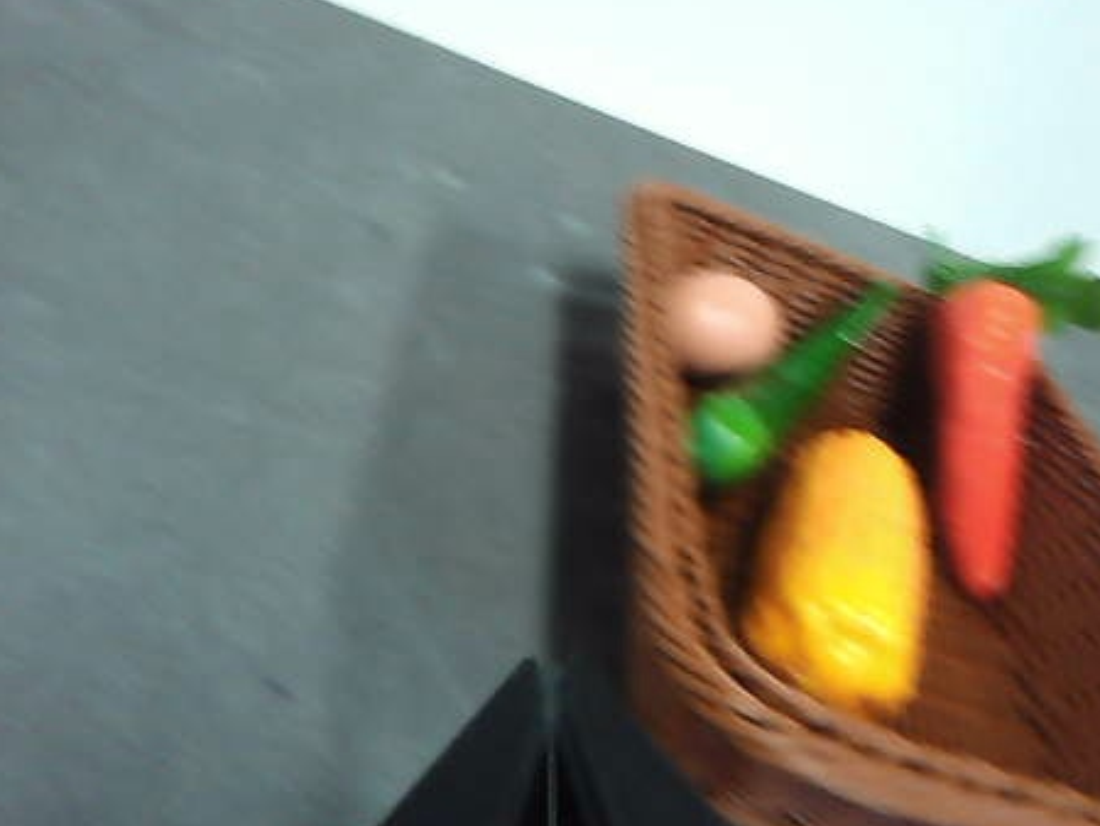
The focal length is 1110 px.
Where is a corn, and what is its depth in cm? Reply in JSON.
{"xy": [841, 567], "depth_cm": 29.7}
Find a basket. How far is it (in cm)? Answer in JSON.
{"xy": [924, 814], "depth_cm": 22.8}
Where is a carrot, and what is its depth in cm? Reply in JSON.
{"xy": [981, 435], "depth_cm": 42.7}
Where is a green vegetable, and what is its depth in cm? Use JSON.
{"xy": [780, 393], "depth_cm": 40.7}
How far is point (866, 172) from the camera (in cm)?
79.8
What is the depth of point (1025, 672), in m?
0.372
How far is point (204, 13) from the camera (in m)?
0.603
